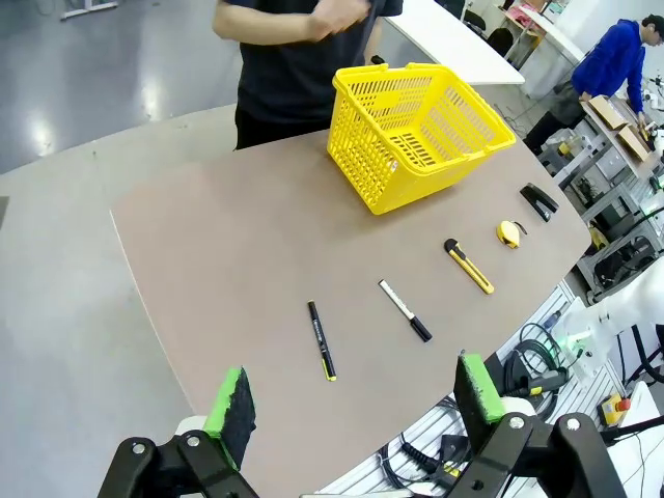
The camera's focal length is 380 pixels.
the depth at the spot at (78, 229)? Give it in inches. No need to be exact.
Roughly 55 in

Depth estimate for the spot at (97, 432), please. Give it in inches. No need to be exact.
Roughly 42 in

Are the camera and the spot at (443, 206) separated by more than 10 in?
Yes

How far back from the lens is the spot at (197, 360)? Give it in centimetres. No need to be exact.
Roughly 51 cm

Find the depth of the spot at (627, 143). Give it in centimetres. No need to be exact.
Roughly 177 cm

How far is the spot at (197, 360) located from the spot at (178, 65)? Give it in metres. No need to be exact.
Roughly 2.24 m

